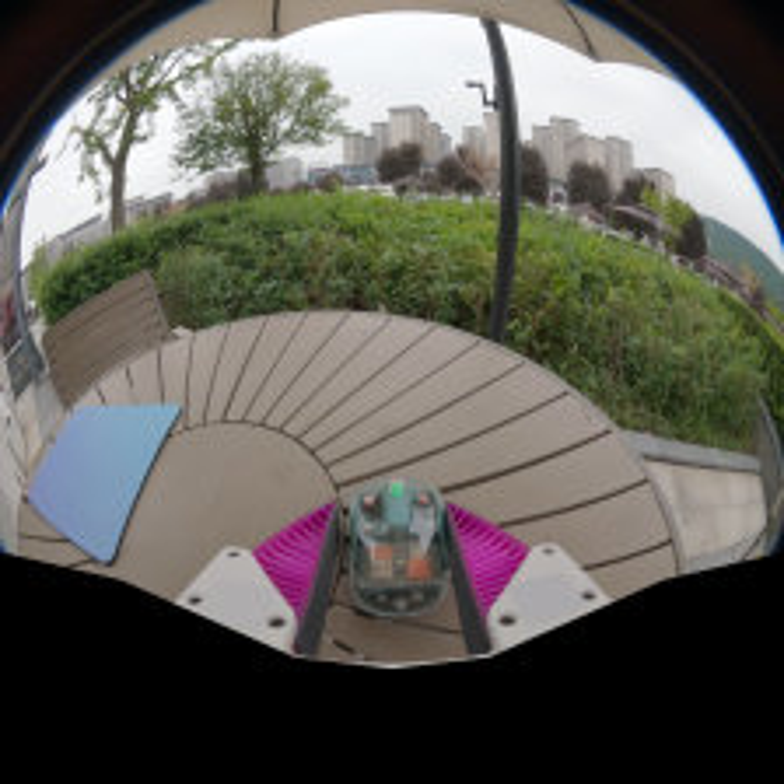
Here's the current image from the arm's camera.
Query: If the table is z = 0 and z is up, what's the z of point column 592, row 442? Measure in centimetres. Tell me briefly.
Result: It's 0.0 centimetres up.
